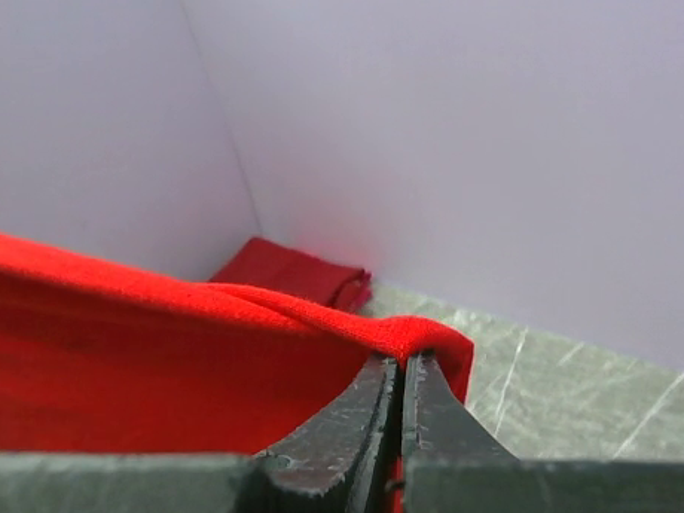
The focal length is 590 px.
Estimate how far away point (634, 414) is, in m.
0.79
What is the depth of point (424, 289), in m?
1.03
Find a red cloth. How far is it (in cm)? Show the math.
Location: (271, 266)
Edges: (232, 259), (369, 289)
Span in the image = sqrt((369 - 232)^2 + (289 - 259)^2) = 140 px
Actual span ≈ 26.0 cm
Depth = focal length * actual span / span in the image = 590 * 26.0 / 140 = 109.6 cm
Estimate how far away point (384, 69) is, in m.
0.80
